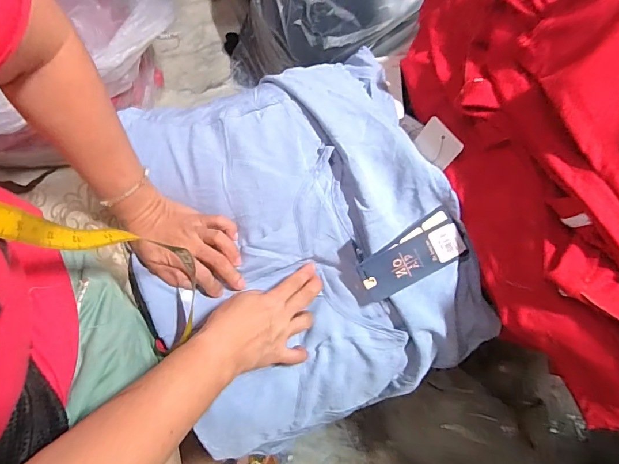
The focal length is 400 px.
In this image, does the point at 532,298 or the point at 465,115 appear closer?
the point at 532,298

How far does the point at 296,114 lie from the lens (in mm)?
477

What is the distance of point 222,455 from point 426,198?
0.370 metres

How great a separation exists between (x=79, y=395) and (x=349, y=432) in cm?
68.2

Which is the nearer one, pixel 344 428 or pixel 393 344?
pixel 393 344

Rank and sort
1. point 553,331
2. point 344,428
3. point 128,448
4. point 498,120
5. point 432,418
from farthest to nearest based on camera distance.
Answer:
point 344,428 > point 432,418 > point 498,120 > point 553,331 > point 128,448

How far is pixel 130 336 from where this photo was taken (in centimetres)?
37.5

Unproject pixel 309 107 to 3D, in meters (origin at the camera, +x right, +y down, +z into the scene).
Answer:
(-0.001, -0.146, 0.473)

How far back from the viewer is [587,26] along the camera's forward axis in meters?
0.327

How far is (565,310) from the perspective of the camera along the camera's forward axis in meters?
0.347

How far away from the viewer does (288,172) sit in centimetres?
46.2

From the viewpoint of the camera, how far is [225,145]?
47.3 cm

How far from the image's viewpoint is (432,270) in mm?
440

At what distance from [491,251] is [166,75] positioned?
936mm

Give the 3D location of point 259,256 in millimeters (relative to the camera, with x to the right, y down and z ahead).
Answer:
(-57, 28, 451)

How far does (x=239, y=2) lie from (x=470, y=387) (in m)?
1.105

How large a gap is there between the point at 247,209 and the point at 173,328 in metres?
0.153

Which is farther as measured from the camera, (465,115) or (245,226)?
(245,226)

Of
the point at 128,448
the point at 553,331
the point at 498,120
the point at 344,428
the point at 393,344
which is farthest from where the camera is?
the point at 344,428

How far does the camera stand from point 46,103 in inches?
12.95

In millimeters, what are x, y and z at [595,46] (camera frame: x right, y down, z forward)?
(221, -144, 322)

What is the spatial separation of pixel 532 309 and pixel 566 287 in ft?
0.130

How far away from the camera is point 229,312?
38.4 centimetres
